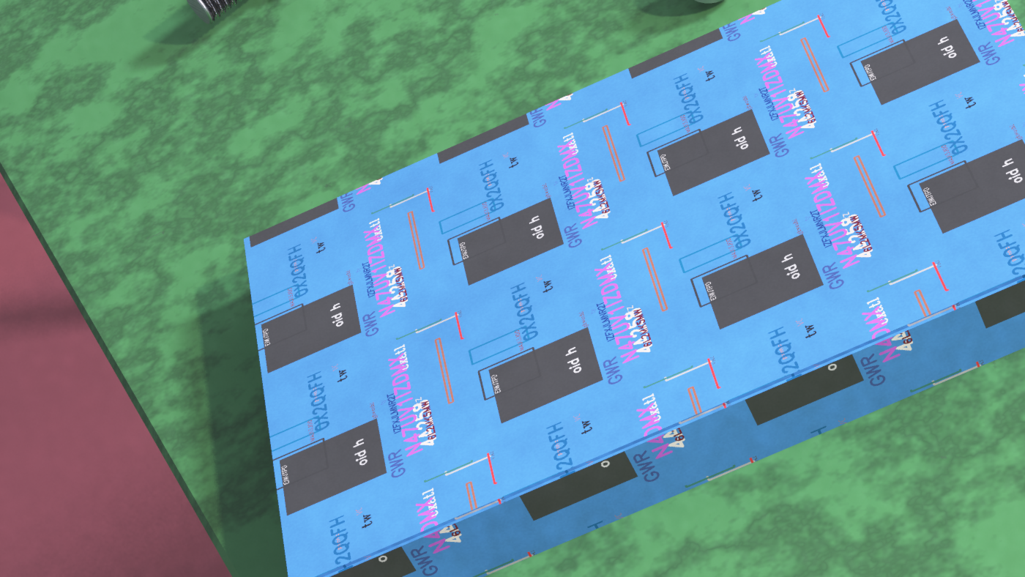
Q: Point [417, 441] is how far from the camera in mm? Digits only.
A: 783
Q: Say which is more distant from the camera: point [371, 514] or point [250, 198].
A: point [250, 198]
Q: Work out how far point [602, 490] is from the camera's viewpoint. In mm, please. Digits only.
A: 755
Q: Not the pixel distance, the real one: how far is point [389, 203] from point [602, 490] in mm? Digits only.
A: 155
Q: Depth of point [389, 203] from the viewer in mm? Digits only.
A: 873
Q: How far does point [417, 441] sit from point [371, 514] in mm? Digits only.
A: 27
